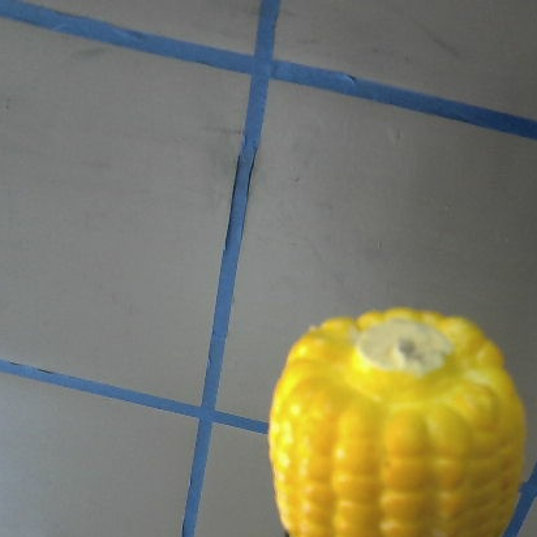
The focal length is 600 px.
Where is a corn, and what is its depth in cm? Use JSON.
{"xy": [399, 420], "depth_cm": 9.7}
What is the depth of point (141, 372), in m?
0.423
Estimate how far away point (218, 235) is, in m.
0.377
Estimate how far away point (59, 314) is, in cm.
41.0
